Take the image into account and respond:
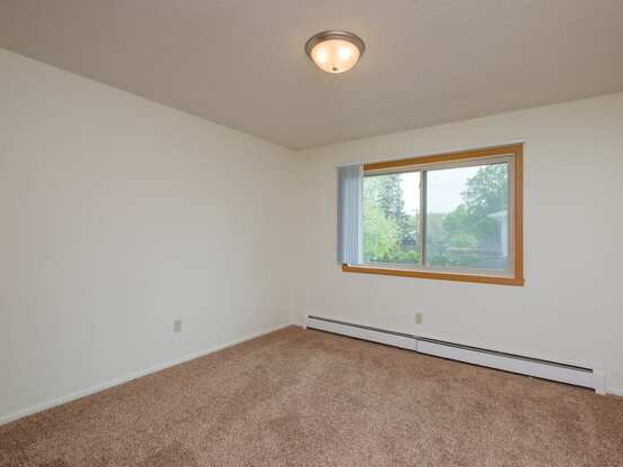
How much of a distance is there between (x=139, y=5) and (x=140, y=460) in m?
2.37

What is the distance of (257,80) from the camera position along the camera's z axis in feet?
7.82

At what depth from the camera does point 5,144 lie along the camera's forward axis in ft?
6.99

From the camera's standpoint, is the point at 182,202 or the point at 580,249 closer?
the point at 580,249

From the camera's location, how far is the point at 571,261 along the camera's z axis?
248 centimetres

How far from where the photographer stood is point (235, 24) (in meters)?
1.77

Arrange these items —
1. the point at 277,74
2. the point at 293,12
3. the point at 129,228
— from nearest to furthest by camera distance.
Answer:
the point at 293,12 < the point at 277,74 < the point at 129,228

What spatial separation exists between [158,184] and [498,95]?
2.98 meters

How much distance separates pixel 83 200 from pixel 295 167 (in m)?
2.45

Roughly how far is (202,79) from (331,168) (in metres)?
1.95

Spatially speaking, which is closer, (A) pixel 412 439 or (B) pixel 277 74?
(A) pixel 412 439

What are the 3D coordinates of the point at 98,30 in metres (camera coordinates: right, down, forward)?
(-1.22, -1.16, 1.89)

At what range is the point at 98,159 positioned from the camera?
2518 mm

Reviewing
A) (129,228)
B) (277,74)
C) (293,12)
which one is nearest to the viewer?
(293,12)

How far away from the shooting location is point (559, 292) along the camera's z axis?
8.27ft

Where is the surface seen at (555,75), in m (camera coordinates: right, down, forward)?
(1.73, -1.12, 2.12)

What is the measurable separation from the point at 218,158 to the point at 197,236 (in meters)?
0.84

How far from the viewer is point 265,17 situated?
1.70 metres

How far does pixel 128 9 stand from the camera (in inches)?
66.8

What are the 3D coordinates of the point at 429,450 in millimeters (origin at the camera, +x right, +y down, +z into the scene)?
(667, 1222, 1731)

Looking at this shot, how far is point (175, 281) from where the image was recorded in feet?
9.91

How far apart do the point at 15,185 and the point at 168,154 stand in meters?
1.09

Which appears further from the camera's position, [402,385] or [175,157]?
[175,157]
